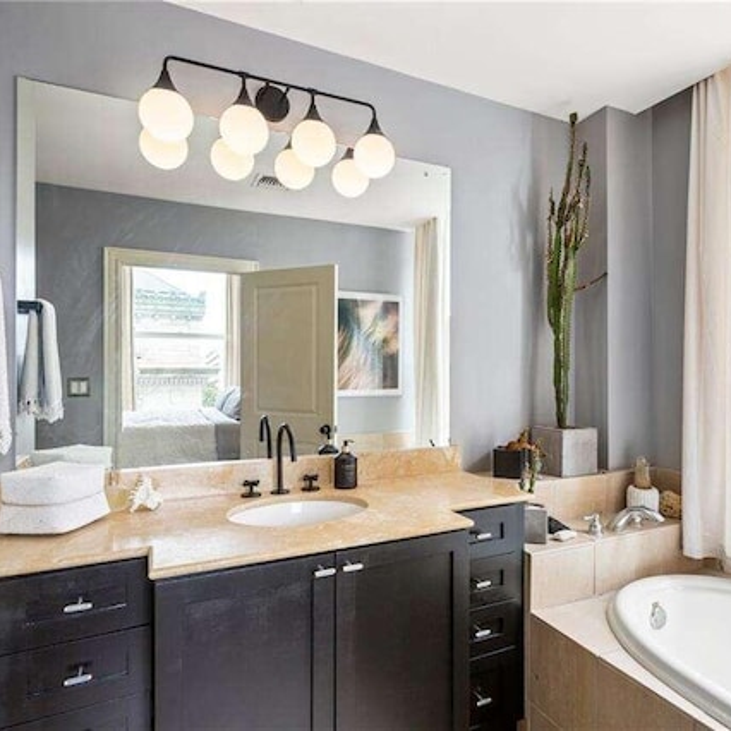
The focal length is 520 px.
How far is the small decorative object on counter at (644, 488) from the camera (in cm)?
238.6
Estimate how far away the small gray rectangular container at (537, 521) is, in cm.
202.1
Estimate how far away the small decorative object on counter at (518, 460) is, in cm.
224.6
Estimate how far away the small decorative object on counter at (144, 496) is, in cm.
167.4
